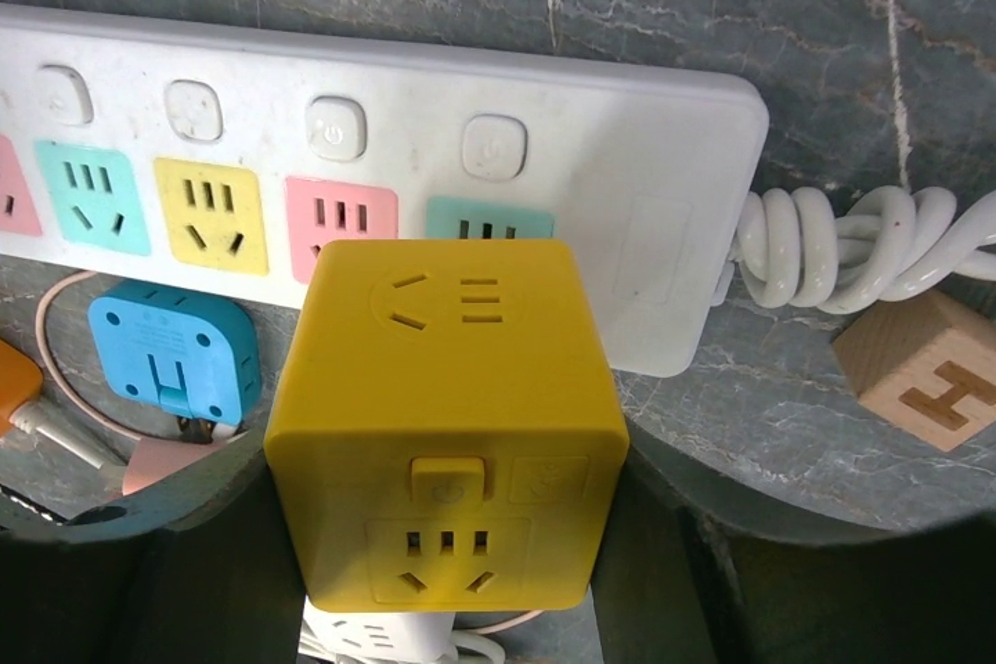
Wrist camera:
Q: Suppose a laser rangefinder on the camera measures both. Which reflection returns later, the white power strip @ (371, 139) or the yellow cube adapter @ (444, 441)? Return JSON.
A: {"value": "the white power strip"}
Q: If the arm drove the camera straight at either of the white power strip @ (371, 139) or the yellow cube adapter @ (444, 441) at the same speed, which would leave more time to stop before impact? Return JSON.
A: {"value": "the white power strip"}
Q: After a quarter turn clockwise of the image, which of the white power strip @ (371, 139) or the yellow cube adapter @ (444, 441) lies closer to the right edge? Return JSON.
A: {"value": "the white power strip"}
